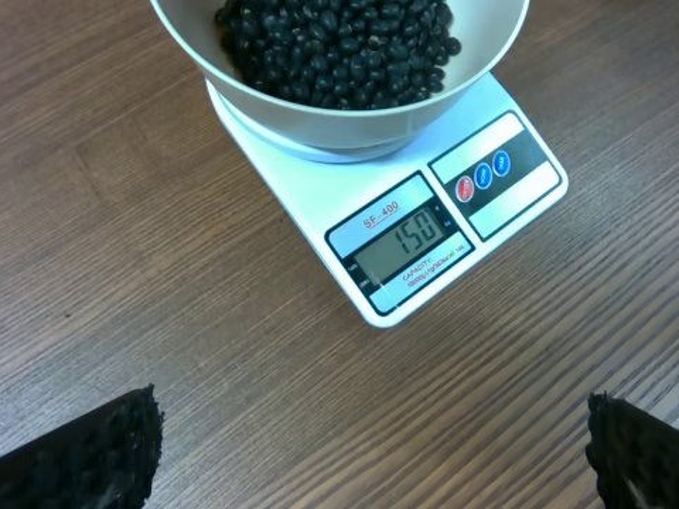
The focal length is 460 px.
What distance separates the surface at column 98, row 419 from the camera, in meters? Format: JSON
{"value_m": 0.082}

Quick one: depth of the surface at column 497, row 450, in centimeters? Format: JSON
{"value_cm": 24.3}

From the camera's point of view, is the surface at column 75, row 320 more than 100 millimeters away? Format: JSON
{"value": true}

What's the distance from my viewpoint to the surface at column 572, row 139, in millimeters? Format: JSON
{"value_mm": 291}

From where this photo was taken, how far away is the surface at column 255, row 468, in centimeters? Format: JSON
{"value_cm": 23.9}

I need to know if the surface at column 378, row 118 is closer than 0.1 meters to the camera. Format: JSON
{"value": false}

